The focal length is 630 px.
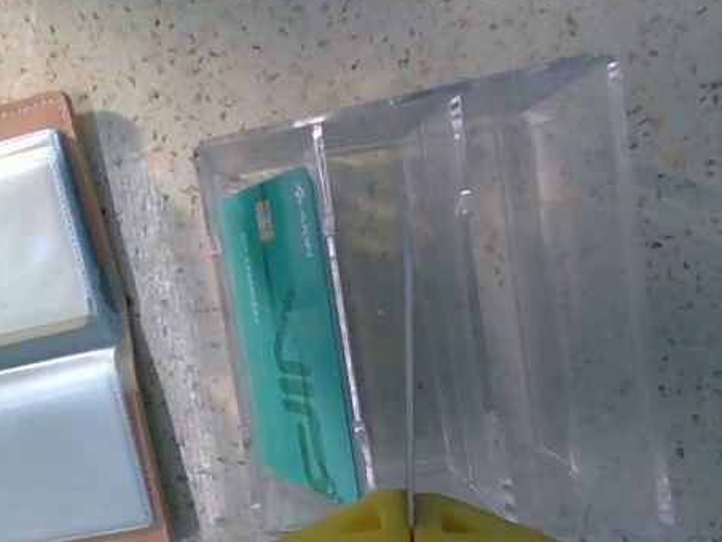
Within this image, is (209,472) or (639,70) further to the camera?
(209,472)

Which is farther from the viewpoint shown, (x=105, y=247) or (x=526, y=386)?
(x=105, y=247)

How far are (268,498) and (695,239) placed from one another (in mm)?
158

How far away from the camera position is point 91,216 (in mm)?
210

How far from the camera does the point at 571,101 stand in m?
0.18

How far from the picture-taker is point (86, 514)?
0.21 metres

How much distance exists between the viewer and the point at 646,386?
0.606ft

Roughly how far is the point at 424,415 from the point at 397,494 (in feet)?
0.36

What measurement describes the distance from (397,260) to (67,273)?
105 millimetres

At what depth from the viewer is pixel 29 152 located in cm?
20.6

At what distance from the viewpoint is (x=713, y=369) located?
0.593 ft

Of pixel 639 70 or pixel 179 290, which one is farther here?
pixel 179 290

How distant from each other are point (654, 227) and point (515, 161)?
0.151ft

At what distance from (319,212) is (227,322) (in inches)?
2.83

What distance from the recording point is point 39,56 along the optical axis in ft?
0.71

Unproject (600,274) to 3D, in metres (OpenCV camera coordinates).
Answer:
(0.073, 0.001, 0.186)

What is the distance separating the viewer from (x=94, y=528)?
21.0 cm

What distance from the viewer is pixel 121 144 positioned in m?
0.21

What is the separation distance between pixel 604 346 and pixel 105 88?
18.1 cm

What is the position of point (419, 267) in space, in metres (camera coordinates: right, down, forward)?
(0.019, -0.001, 0.194)

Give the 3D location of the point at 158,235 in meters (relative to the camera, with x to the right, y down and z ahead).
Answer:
(-0.066, -0.012, 0.212)
